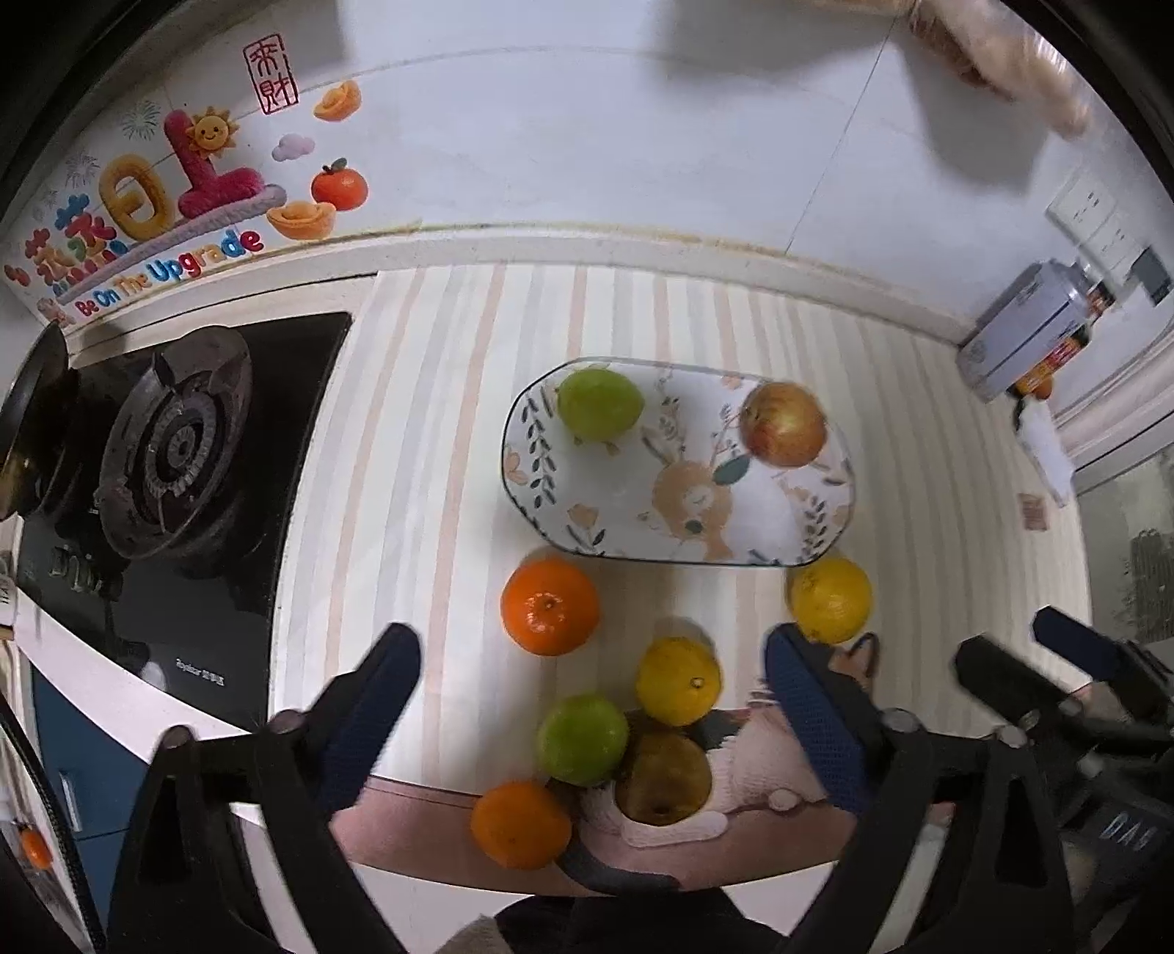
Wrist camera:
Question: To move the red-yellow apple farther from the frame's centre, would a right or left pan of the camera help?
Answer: left

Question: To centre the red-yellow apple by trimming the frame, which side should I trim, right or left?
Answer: left

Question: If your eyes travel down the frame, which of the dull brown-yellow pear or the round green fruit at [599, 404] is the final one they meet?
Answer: the dull brown-yellow pear

